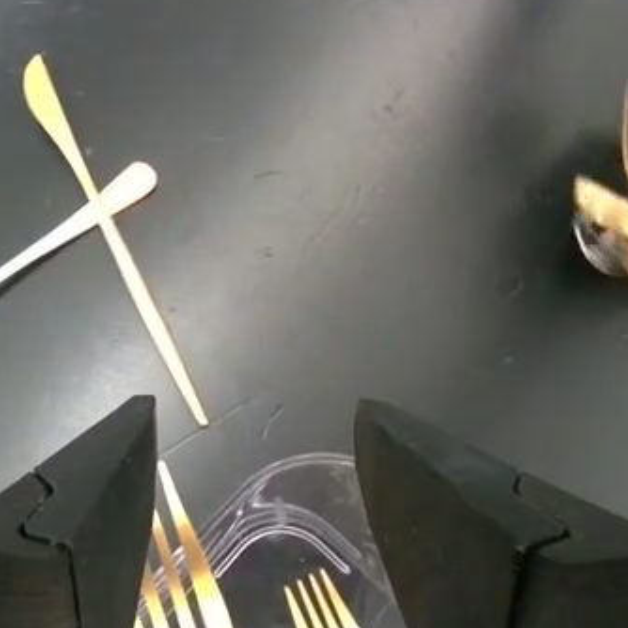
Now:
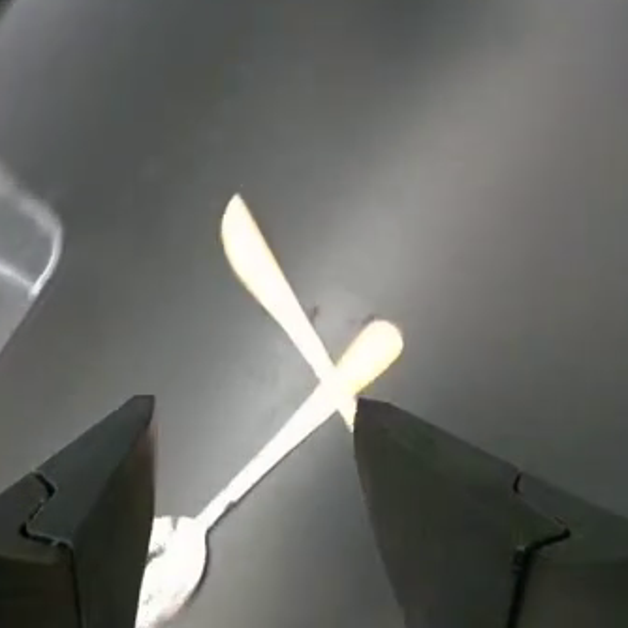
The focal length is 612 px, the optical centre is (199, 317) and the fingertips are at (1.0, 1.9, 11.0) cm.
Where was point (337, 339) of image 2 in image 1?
[105, 172]
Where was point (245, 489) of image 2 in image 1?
[10, 274]
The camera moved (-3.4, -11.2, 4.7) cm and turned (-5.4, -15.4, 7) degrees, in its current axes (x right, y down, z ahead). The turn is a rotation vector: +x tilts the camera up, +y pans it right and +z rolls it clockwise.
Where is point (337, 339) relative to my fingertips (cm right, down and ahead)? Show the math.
Match in image 1: (105, 172)
Lens distortion: small
With the camera's turn undone = (105, 172) rotated by (5.4, 15.4, -7) degrees = (249, 114)
Disparity in y = 114 - 339 = -225 px
Pixels from centre = 114 - 317 = -203 px
Depth = (focal length * move down - pixels from centre * move ahead) / disparity = (612 * (-11.2) - (-203) * 4.7) / (-225) = (-6854.4 - (-954.1)) / (-225) = -5900.3 / (-225) = 26.2 cm
Right of the camera = (x - centre x) * depth / focal length = (337 - 199) * 26.2 / 612 = 5.9 cm
Down from the camera = (y - centre y) * depth / focal length = (339 - 317) * 26.2 / 612 = 0.9 cm
Offset = (right, down, depth) - fingertips = (5.9, 0.9, 26.2) - (1.0, 1.9, 11.0) = (4.9, -1.0, 15.2) cm
Between the fingers? no
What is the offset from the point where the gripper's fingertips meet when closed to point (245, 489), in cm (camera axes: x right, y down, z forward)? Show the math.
Match in image 1: (10, 274)
Lens distortion: small
With the camera's turn undone = (10, 274) rotated by (5.4, 15.4, -7) degrees = (172, 231)
Disparity in y = 231 - 489 = -258 px
Pixels from centre = 231 - 317 = -86 px
Depth = (focal length * move down - pixels from centre * move ahead) / disparity = (612 * (-11.2) - (-86) * 4.7) / (-258) = (-6854.4 - (-404.2)) / (-258) = -6450.2 / (-258) = 25.0 cm
Right of the camera = (x - centre x) * depth / focal length = (245 - 199) * 25.0 / 612 = 1.9 cm
Down from the camera = (y - centre y) * depth / focal length = (489 - 317) * 25.0 / 612 = 7.0 cm
Offset = (right, down, depth) - fingertips = (1.9, 7.0, 25.0) - (1.0, 1.9, 11.0) = (0.9, 5.1, 14.0) cm
Between the fingers? no
